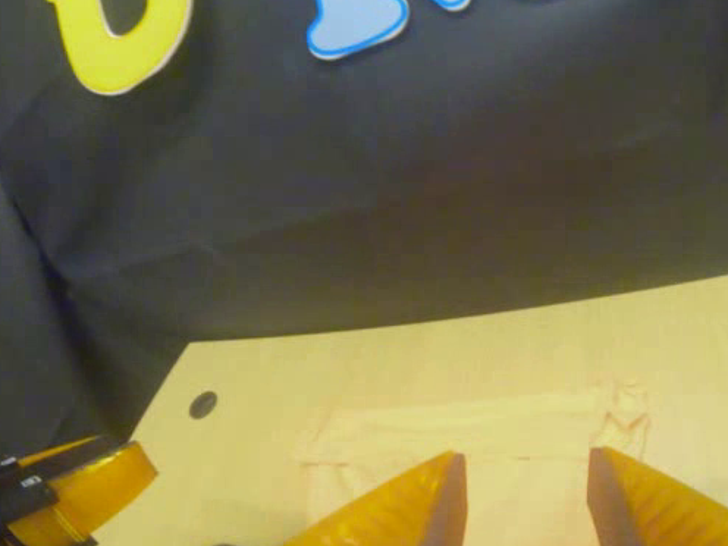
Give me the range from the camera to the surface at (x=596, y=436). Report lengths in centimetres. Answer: 34.4 cm
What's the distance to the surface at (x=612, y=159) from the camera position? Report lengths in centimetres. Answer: 37.8 cm
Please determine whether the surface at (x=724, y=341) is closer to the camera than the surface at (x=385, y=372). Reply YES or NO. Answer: YES
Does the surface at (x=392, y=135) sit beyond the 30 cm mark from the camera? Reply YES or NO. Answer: YES
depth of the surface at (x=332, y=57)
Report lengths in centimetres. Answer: 41.5 cm
